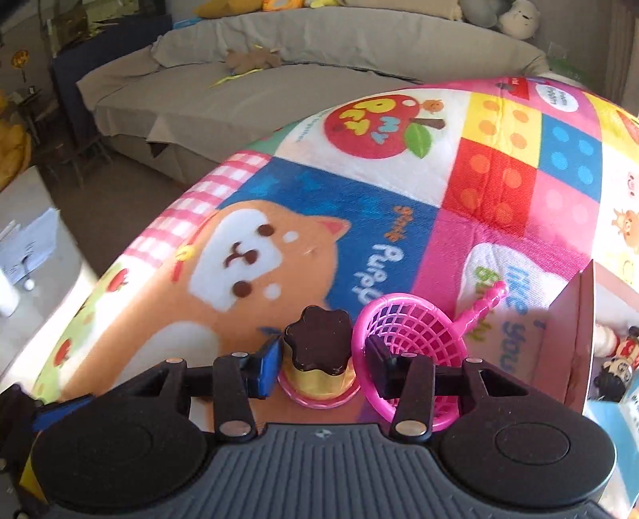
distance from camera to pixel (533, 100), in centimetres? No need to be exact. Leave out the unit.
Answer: 28
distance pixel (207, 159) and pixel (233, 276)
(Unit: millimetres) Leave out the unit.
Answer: 793
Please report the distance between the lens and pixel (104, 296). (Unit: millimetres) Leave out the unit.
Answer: 221
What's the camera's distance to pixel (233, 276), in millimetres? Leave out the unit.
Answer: 231
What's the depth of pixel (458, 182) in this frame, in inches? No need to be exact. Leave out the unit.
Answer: 11
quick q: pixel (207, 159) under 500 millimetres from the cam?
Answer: no
